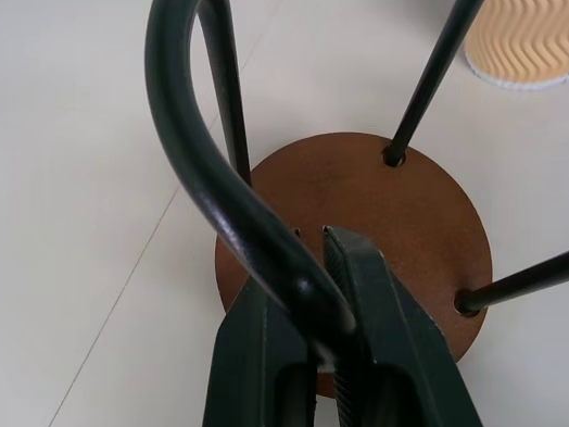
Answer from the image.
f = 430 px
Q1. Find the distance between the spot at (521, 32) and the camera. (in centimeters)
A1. It's roughly 17.9 cm from the lens.

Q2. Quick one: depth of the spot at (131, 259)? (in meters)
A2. Looks like 0.218 m.

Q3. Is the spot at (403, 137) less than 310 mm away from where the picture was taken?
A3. Yes

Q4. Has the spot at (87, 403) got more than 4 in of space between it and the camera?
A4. Yes

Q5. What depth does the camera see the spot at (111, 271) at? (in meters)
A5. Its depth is about 0.218 m.

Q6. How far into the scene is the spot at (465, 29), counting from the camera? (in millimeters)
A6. It's about 115 mm away.

